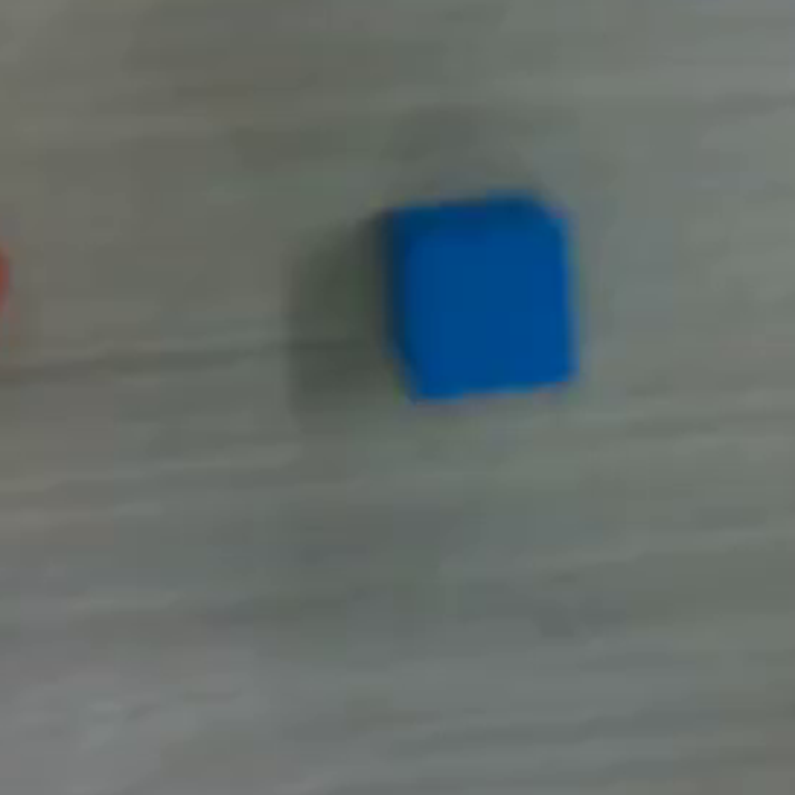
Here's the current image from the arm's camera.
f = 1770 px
**I'm about to grab the dark blue cube at (476, 266). How wide is it?
A. 1.5 centimeters
B. 2.7 centimeters**
B.

